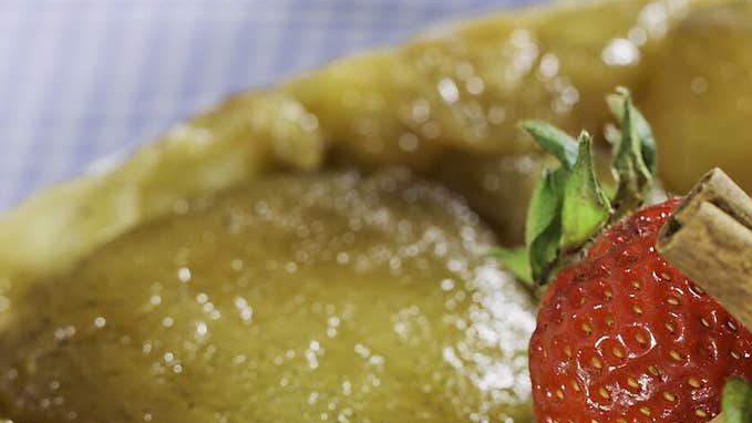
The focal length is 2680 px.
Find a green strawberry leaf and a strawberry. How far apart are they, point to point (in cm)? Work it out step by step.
Green strawberry leaf: pixel (581, 200), depth ~ 31.1 cm
Strawberry: pixel (621, 316), depth ~ 29.9 cm
Gap in the image plane ~ 1.4 cm
Depth gap = 31.1 - 29.9 = 1.2 cm
Total distance = sqrt(gap in the image plane**2 + depth gap**2) = sqrt(1.4**2 + 1.2**2) = 1.8 cm
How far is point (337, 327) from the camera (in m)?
0.349
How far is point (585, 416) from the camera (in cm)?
30.3
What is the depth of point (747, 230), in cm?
29.1
